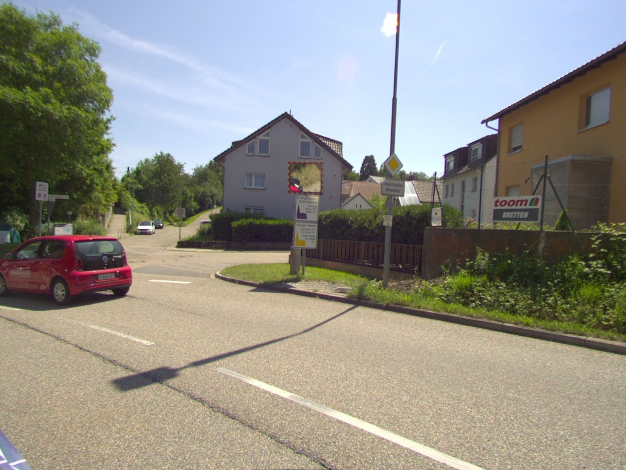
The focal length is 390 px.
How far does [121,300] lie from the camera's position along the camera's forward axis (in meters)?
8.88

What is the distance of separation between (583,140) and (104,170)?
2858cm

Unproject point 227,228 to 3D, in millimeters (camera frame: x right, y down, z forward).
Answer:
(-6621, -464, 29952)

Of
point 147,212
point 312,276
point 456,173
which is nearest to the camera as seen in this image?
point 312,276

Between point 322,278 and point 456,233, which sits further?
point 322,278

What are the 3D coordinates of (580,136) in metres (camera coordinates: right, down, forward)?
(9.38, -3.38, 14.18)

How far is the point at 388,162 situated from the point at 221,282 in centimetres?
599

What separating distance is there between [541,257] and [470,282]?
4.06 ft

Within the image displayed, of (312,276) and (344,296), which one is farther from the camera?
(312,276)

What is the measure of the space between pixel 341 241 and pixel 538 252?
7.35 m

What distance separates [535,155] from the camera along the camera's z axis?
16.7 metres

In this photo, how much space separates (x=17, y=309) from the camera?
7.94 meters

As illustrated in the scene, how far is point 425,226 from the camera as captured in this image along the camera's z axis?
10.4 m

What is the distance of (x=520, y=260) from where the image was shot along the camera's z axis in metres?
7.41

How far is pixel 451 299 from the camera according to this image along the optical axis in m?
7.63

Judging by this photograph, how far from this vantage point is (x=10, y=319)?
700 centimetres

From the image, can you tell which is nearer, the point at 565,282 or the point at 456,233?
the point at 565,282

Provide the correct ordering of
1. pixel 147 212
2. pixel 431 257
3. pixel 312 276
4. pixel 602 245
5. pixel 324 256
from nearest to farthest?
pixel 602 245 < pixel 431 257 < pixel 312 276 < pixel 324 256 < pixel 147 212

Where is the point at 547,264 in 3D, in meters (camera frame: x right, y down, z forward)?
(4.07, 0.49, 6.97)

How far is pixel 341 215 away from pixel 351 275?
2.67 metres

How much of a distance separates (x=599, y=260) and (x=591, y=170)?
304 inches

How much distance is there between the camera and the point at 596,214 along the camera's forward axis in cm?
1279

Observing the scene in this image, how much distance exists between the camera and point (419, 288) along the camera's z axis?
8280 mm
